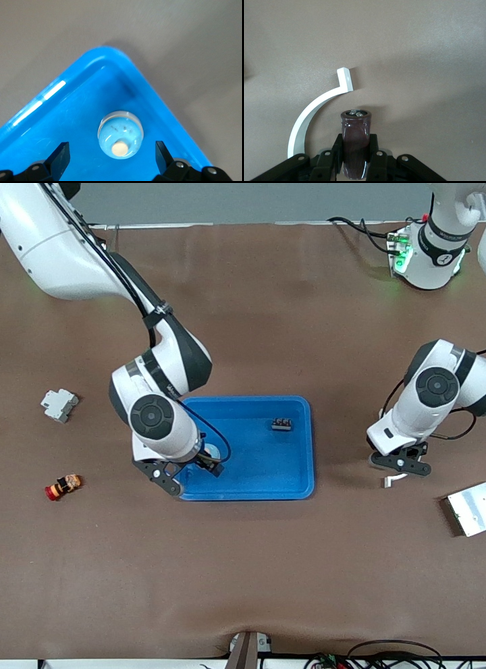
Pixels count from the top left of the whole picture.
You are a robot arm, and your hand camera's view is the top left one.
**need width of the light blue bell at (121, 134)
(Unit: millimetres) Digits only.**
61

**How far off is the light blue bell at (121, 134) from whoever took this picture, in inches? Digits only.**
7.2

